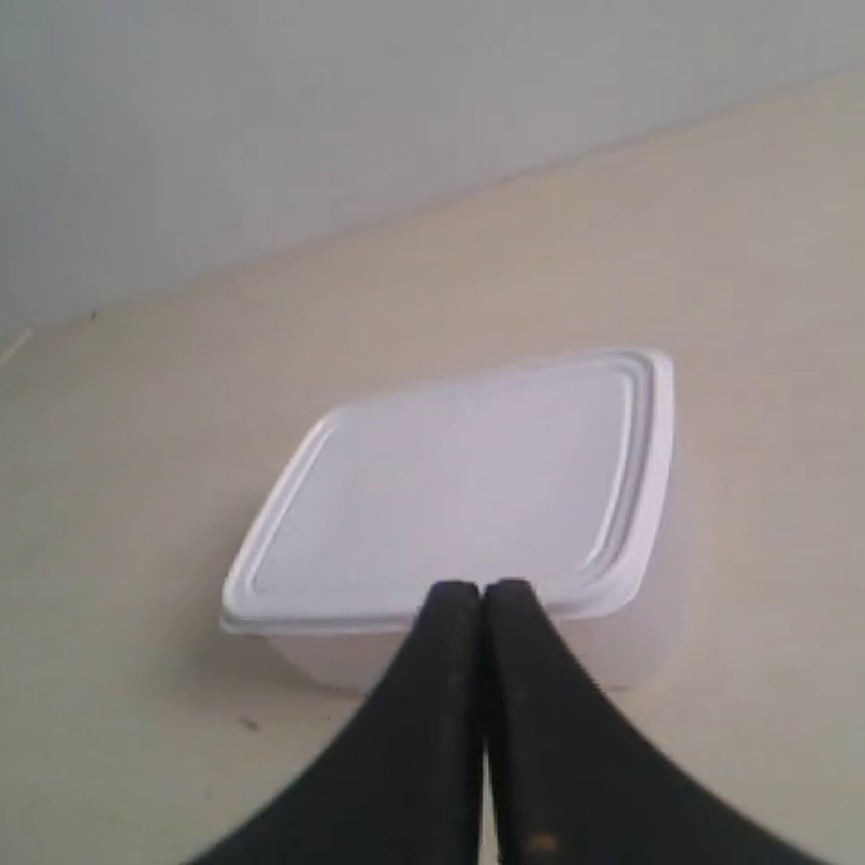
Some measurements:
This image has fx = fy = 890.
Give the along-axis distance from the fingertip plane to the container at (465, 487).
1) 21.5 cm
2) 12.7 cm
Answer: 1) 21.5 cm
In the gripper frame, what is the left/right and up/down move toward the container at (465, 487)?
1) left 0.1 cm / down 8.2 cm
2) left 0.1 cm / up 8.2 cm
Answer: 1) left 0.1 cm / down 8.2 cm
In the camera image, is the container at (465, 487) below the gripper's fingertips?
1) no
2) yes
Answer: 1) no
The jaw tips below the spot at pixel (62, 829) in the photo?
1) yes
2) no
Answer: 2) no
